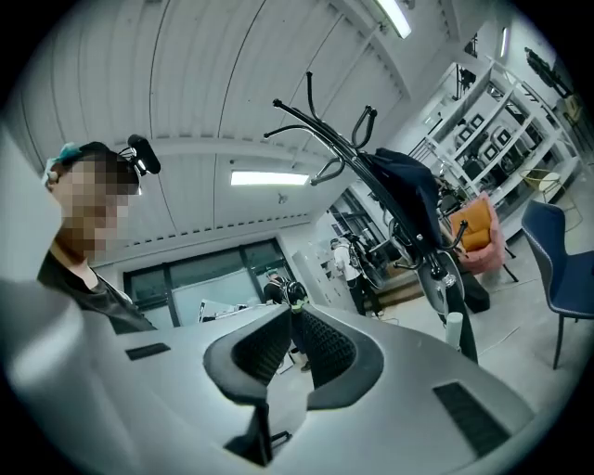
1. Check if the umbrella near x=408, y=200 is closer to camera than the surface at x=255, y=229.
yes
2. At what distance from the camera does the surface at x=322, y=199 appear?
The camera is 3.77 metres from the surface at x=322, y=199.
3. Is it the surface at x=420, y=250 or the surface at x=264, y=146 that's farther from the camera?
The surface at x=264, y=146 is further.
